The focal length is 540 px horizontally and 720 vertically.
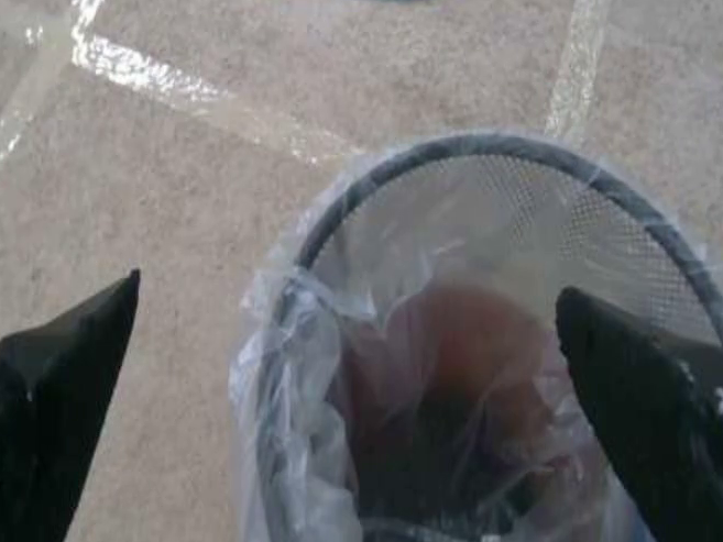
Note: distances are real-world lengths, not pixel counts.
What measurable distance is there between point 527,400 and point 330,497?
16.3cm

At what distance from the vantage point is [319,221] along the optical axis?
29.0cm

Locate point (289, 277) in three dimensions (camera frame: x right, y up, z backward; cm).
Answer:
(-3.6, -0.3, -27.1)

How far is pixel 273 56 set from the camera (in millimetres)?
677

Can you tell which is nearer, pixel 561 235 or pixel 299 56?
pixel 561 235

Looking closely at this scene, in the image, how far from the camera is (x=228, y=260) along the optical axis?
578mm

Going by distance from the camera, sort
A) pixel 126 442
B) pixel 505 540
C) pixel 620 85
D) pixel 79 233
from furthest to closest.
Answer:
pixel 620 85 > pixel 79 233 > pixel 126 442 > pixel 505 540

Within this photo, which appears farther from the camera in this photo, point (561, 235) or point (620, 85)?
point (620, 85)

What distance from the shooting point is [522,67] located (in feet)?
2.217

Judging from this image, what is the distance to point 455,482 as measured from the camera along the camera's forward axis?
408 mm

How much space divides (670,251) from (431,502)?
0.715ft

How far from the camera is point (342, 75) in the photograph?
0.667 meters

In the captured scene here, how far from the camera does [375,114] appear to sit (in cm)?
64.7

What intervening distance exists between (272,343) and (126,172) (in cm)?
44.3

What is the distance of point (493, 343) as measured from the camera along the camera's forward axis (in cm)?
37.6

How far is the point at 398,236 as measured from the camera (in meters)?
0.317

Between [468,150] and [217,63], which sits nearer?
[468,150]

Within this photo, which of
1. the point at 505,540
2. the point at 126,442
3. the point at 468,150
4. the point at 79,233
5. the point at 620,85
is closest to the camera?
the point at 468,150

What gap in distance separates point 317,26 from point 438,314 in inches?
16.98

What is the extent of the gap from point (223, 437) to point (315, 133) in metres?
0.285

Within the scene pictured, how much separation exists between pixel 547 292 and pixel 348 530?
0.546 feet

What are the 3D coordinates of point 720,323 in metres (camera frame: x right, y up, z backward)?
(0.169, -0.019, -0.270)

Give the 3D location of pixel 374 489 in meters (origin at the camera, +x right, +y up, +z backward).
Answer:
(0.011, -0.130, -0.423)
